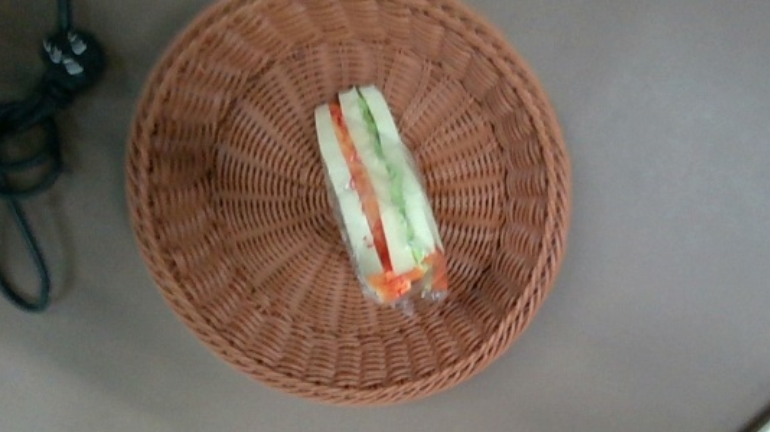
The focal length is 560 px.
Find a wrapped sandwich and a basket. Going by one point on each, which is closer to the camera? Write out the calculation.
Wrapped sandwich: at (381, 196), depth ≈ 32.1 cm
Basket: at (229, 196), depth ≈ 40.8 cm
Comparison: 32.1 < 40.8
Closer to the camera: wrapped sandwich
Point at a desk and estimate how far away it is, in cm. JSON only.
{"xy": [721, 94], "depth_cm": 38.9}
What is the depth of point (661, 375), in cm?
45.6
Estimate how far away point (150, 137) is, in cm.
35.5
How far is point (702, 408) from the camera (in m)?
0.46
